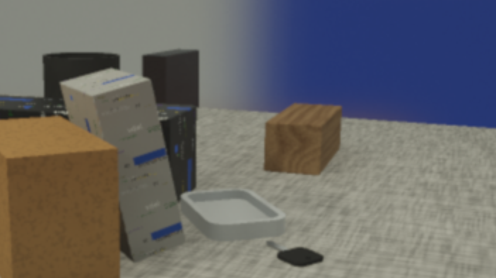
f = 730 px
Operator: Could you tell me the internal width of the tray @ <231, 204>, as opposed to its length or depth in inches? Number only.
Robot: 2.1
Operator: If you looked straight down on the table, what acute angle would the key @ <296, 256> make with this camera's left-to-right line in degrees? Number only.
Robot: 53
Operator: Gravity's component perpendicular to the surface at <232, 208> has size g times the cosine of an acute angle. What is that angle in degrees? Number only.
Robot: 0
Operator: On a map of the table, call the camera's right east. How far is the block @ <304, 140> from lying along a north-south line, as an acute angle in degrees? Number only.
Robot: 15
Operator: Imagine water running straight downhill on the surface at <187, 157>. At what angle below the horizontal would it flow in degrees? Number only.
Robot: 90
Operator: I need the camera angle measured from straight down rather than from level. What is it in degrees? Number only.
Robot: 79
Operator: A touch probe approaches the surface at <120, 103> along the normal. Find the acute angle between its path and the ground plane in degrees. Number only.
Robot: 0
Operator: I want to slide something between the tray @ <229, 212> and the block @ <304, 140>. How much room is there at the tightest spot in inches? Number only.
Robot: 4.7
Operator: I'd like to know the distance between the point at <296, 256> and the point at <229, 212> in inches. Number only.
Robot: 4.0
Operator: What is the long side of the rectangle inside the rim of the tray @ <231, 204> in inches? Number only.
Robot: 3.2
